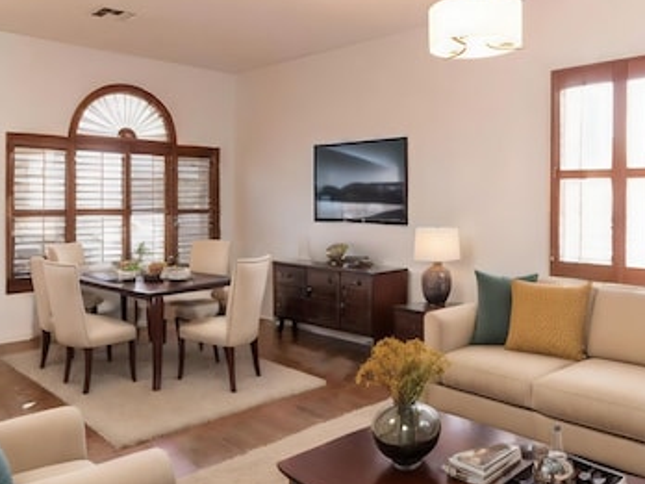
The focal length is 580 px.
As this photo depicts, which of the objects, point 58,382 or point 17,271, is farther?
point 17,271

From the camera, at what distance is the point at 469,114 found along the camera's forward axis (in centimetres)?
488

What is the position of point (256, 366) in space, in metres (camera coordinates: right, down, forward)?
(-0.52, 0.95, 4.62)

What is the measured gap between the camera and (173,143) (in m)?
6.63

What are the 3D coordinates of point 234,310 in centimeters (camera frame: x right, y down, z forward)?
(-65, 49, 426)

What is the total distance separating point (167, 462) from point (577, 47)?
393cm

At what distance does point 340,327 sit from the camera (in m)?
5.43

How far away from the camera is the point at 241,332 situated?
436cm

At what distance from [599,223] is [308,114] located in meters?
3.19

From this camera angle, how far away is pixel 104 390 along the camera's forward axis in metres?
4.20

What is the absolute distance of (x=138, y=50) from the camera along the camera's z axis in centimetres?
598

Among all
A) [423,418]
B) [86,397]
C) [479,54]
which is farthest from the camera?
[86,397]

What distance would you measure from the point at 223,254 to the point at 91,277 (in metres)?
1.33

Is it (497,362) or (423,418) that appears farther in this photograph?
(497,362)

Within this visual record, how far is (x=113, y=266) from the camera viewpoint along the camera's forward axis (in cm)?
544

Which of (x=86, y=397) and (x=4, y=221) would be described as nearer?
(x=86, y=397)

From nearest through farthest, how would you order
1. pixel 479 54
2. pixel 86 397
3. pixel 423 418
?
pixel 423 418, pixel 479 54, pixel 86 397

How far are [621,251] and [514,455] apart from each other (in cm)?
234

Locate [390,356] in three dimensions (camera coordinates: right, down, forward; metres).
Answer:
(0.25, 0.42, 2.26)

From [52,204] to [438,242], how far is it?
12.5 ft

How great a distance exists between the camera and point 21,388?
4236 millimetres

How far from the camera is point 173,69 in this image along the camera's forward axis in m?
6.56

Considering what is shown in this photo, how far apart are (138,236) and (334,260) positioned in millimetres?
2311
